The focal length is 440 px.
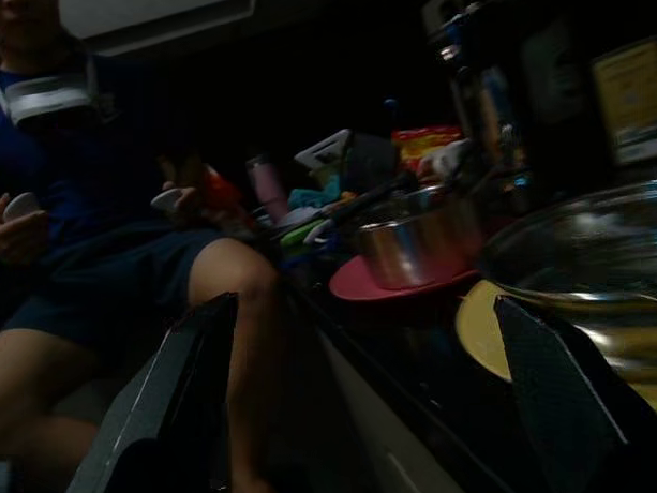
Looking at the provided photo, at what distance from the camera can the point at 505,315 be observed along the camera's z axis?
4.08 inches

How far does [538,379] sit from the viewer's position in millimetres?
88

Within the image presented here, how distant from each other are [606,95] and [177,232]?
791mm

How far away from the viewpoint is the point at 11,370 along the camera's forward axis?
28.07 inches

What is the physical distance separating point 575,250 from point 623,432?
0.247 metres

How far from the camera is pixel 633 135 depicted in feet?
1.815

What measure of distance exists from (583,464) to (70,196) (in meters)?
1.011

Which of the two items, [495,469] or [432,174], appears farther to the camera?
[432,174]

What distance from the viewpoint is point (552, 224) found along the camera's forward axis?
294 millimetres

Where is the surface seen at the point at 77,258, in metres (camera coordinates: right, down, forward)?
(-0.520, 0.025, 0.895)

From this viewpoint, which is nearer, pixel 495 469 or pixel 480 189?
pixel 495 469

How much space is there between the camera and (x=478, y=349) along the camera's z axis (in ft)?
0.837

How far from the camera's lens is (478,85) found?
56.7cm

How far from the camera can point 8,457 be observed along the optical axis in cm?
65.5

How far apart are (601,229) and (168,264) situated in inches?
30.29

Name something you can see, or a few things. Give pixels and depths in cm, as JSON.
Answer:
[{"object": "seated person", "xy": [118, 260], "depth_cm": 89.9}]

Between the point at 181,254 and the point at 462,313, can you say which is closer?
the point at 462,313

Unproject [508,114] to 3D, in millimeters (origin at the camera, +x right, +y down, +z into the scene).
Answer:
(238, -176, 569)
